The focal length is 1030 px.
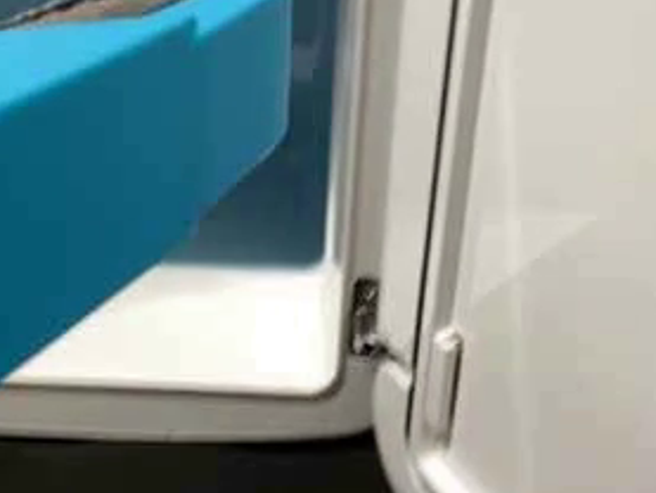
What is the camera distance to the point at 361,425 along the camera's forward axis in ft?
1.35

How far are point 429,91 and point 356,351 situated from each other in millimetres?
113

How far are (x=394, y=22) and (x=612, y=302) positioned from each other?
120 millimetres

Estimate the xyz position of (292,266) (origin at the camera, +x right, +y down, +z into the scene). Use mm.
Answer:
(-16, 9, 477)

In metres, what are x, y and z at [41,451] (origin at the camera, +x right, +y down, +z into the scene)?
(-0.112, 0.080, 0.405)

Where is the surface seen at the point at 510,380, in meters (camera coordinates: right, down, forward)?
(0.053, 0.039, 0.315)

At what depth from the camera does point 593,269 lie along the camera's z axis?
0.893ft

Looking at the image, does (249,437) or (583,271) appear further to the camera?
(249,437)

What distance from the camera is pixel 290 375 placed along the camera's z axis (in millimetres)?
411

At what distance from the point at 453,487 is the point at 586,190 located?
0.13 metres

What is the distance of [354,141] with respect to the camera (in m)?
0.36

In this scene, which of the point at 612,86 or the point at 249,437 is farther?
the point at 249,437

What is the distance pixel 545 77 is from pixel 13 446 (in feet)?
0.84

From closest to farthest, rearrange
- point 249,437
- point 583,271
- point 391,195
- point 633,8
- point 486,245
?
point 633,8, point 583,271, point 486,245, point 391,195, point 249,437

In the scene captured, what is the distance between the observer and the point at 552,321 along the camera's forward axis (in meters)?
0.29

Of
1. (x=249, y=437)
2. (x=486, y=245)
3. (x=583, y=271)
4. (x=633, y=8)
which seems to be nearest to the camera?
(x=633, y=8)

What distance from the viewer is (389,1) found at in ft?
1.09

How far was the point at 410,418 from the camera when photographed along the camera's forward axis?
370mm

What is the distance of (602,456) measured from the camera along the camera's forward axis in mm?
283

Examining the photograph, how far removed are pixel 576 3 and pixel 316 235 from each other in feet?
0.80

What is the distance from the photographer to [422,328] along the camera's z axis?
0.34 m

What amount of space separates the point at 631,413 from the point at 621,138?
2.71 inches
